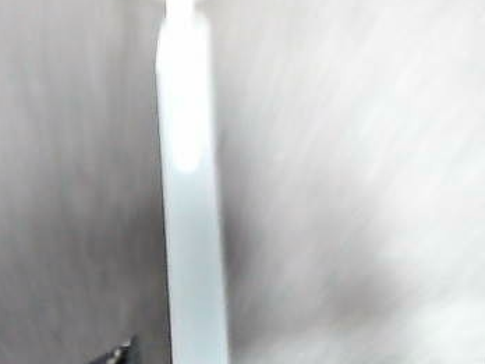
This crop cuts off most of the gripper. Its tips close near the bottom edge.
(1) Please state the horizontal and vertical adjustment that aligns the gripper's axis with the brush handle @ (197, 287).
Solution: Left by 4.4 cm, down by 2.9 cm
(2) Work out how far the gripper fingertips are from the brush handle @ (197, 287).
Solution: Around 10.8 cm
